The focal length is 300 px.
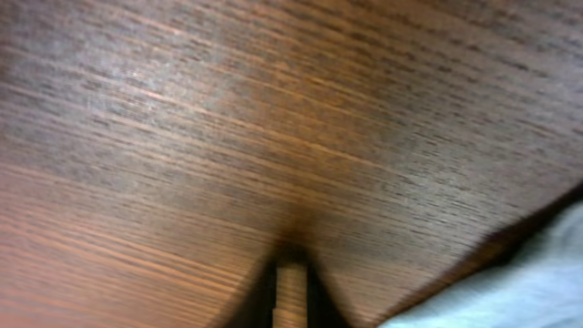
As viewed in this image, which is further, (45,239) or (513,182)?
(45,239)

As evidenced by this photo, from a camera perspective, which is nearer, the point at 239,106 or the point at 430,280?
the point at 239,106

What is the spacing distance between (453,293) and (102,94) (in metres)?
0.119

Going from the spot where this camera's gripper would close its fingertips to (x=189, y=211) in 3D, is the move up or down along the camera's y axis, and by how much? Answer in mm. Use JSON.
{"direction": "up", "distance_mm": 20}

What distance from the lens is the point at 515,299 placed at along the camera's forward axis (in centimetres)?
9.6

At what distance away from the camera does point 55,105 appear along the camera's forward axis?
6.6cm

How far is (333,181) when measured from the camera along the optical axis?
7.3 centimetres

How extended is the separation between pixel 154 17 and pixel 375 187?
2.32 inches

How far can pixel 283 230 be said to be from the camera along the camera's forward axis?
88mm

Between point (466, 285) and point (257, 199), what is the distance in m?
0.075

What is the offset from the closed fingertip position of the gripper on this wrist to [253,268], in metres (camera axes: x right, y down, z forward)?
(-0.012, 0.003, 0.009)

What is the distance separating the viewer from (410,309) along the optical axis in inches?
4.44

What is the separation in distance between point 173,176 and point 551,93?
3.30 inches

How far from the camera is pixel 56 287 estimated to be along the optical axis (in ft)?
0.438

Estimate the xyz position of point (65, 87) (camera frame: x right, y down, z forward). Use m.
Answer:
(-0.049, -0.017, 0.063)

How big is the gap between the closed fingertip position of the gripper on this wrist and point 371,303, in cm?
4.2

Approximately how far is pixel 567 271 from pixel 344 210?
0.222 ft

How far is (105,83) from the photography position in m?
0.061

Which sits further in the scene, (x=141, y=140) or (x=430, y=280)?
(x=430, y=280)

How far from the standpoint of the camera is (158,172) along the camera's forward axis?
0.077 m

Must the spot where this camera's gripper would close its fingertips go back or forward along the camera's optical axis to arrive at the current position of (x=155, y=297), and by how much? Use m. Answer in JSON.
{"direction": "forward", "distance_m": 0.034}

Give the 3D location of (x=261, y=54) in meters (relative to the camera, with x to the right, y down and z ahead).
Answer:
(-0.005, -0.020, 0.054)

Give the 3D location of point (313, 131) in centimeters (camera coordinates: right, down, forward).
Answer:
(0.5, -0.7, 6.4)

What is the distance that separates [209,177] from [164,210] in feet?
0.073

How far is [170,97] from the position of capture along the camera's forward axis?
6.2cm
